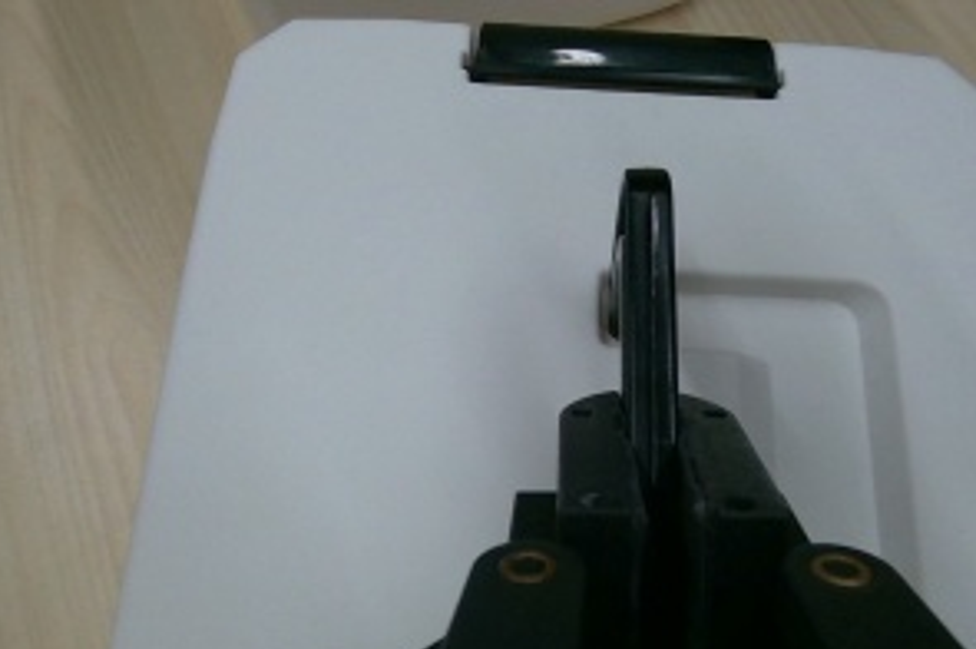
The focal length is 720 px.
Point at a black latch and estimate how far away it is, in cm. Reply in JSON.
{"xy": [623, 57], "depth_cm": 15.1}
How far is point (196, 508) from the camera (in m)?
0.11
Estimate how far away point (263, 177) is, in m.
0.14
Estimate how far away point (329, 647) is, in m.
0.10
